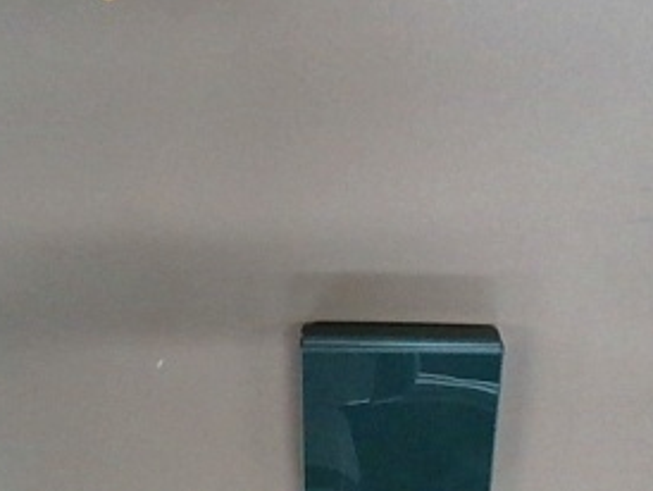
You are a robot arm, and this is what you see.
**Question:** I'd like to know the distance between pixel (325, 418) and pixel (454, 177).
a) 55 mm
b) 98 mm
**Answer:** b)

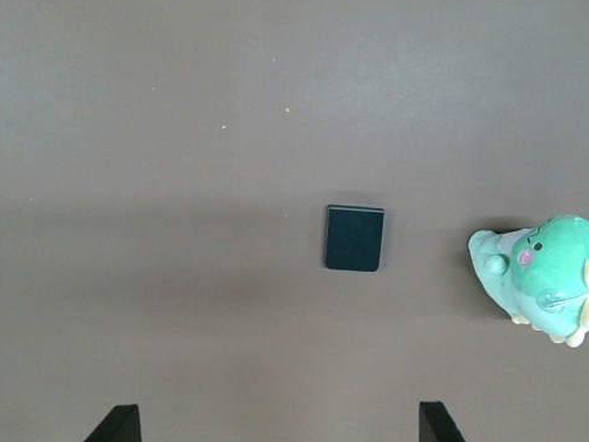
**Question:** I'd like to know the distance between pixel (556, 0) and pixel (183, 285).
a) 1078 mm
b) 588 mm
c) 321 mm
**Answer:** b)

